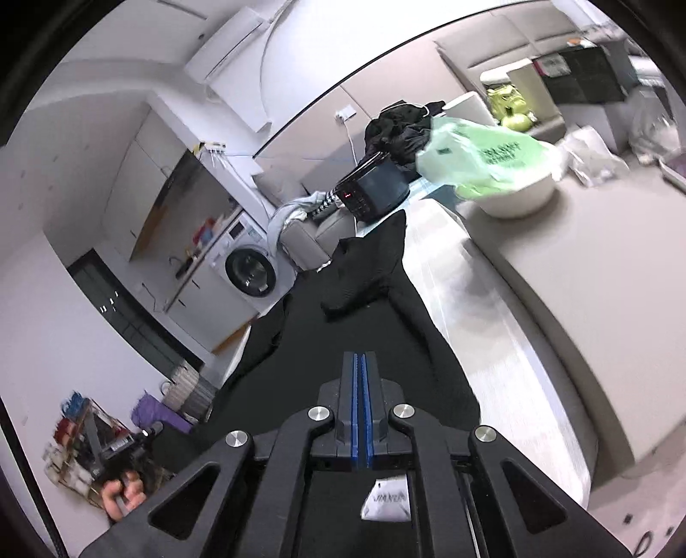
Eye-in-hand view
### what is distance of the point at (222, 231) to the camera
223.5 cm.

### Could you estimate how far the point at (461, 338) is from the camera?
25.9 cm.

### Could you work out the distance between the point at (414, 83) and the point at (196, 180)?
272.4 cm.

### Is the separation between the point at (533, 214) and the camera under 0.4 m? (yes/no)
Yes.

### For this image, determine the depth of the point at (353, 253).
58.3 cm.

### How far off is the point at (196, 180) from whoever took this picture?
256.1 cm.

